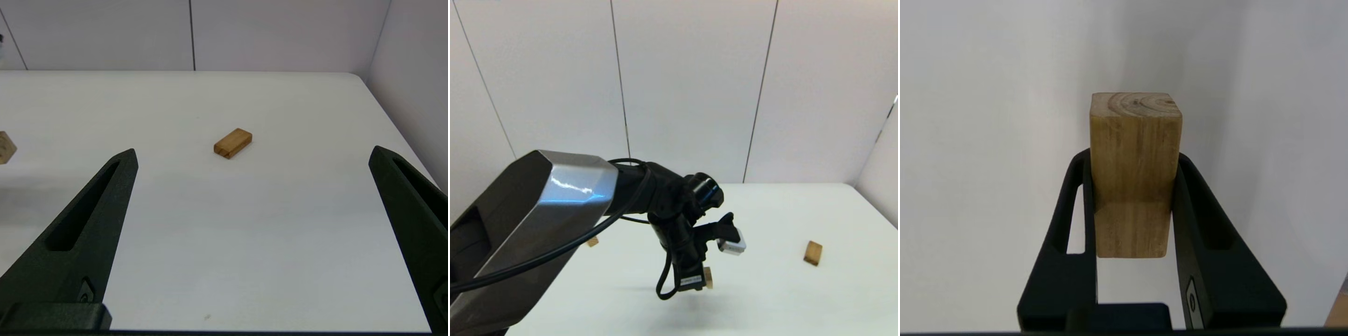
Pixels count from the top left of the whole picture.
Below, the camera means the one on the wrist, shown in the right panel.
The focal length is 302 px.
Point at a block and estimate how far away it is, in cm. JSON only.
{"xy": [1134, 139], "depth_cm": 10.1}
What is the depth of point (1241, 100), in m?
0.171
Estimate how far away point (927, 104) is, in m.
0.179
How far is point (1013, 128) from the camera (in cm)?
18.2
